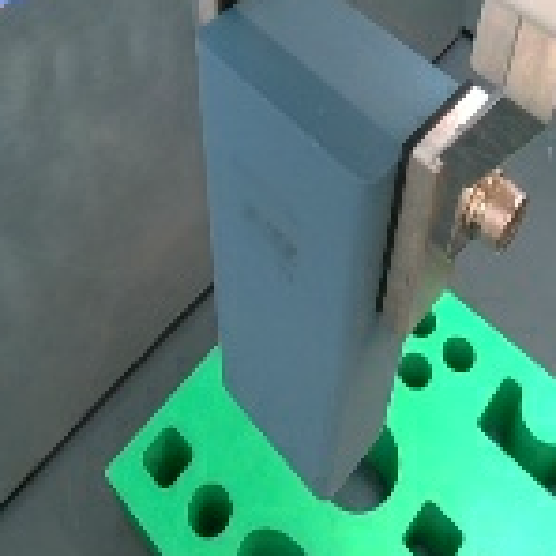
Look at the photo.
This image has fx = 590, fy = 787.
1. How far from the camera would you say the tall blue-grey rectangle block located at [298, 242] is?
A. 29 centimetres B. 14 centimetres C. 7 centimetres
B.
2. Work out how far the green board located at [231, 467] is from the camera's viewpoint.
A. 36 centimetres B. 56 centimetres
A.
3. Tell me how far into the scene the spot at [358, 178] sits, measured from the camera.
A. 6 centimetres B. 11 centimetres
B.
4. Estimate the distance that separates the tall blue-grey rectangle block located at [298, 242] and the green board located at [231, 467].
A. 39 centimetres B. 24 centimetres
B.
